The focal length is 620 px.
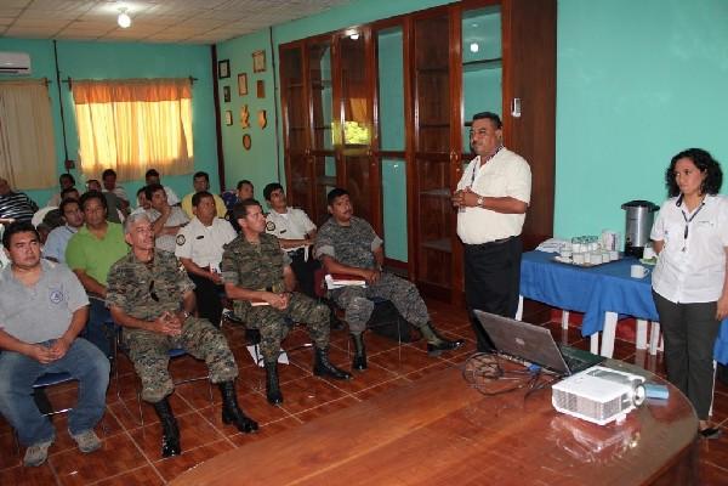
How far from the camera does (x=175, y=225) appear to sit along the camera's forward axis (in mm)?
5695

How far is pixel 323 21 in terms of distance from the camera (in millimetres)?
6805

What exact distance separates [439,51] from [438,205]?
130 centimetres

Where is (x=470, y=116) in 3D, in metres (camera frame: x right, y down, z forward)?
(0.87, -1.04, 5.08)

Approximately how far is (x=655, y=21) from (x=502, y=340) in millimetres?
2823

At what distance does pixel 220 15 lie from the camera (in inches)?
265

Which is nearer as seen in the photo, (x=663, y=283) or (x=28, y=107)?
(x=663, y=283)

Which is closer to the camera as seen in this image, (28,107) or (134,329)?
(134,329)

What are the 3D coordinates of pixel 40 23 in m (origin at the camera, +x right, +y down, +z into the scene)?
(-3.51, -2.38, 6.71)

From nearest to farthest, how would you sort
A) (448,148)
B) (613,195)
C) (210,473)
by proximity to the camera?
1. (210,473)
2. (613,195)
3. (448,148)

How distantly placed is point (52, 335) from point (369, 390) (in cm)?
180

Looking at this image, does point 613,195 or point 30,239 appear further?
point 613,195

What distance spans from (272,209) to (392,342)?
167 centimetres

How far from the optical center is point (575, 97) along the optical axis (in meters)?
4.56

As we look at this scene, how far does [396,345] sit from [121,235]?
2.07 metres

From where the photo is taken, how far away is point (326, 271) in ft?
14.1

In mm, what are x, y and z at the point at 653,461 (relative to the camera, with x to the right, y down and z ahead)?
(769, 579, 1643)

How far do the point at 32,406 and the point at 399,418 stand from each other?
214cm

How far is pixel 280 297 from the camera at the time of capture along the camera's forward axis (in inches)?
148

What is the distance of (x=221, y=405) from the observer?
370 centimetres

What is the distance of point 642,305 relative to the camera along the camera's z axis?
3.60m

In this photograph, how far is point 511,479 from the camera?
1.60 m

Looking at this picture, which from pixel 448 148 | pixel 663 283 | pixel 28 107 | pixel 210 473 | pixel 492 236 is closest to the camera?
pixel 210 473
